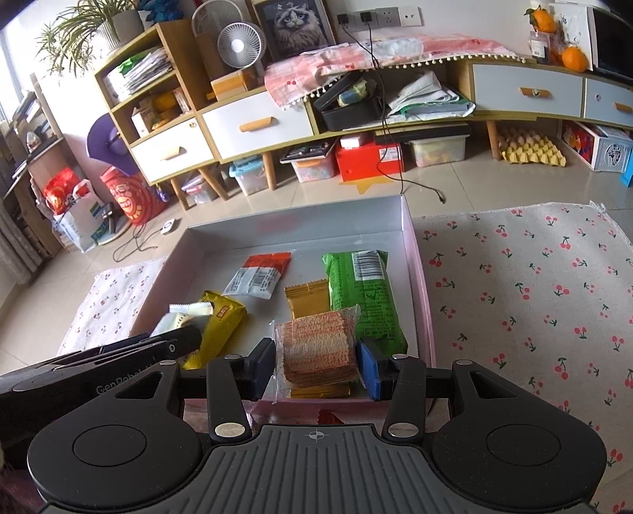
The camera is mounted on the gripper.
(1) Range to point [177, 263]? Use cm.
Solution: 30.3 centimeters.
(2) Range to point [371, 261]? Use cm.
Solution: 21.9 centimeters.
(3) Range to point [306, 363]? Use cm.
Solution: 12.7 centimeters.
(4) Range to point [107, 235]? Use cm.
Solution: 136.6 centimeters.
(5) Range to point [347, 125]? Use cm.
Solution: 86.8 centimeters.
